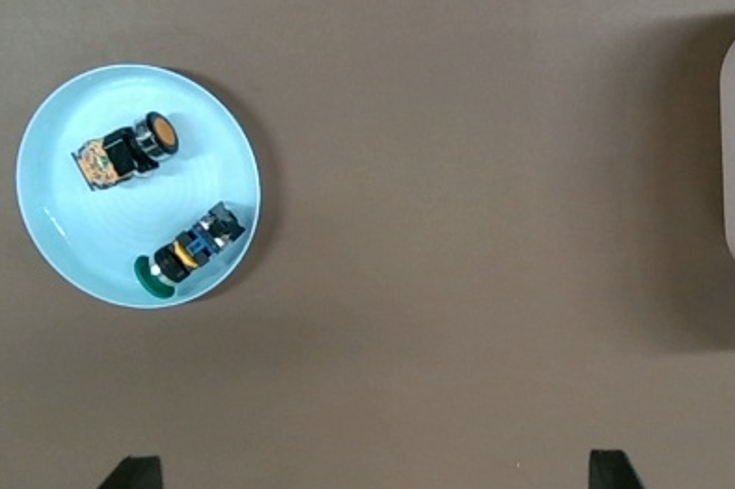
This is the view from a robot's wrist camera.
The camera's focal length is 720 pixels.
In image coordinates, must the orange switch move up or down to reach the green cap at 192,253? Down.
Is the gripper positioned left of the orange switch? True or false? False.
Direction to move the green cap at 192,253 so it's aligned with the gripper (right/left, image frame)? Right.
